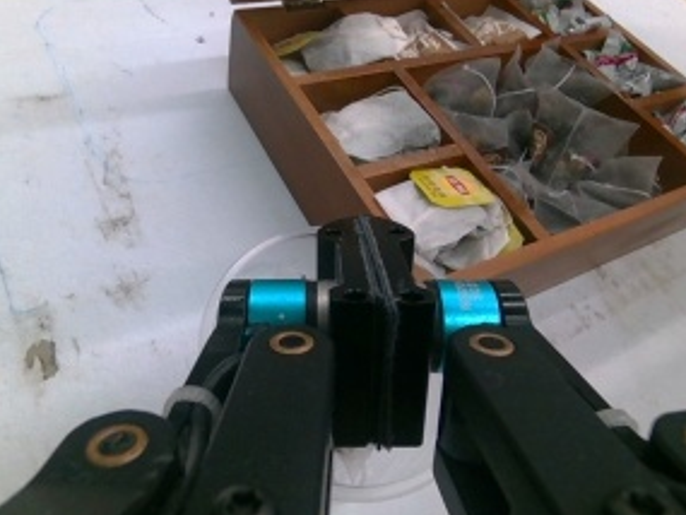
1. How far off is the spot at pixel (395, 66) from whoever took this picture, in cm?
Somewhere near 27.4 centimetres.
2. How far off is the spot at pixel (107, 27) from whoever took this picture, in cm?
Somewhere near 32.6 centimetres.
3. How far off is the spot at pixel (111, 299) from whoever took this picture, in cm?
Somewhere near 21.8 centimetres.
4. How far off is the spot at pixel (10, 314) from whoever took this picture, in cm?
Somewhere near 20.4 centimetres.
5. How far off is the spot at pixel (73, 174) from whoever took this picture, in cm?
Somewhere near 25.2 centimetres.
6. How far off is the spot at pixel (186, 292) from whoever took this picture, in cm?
Somewhere near 22.8 centimetres.
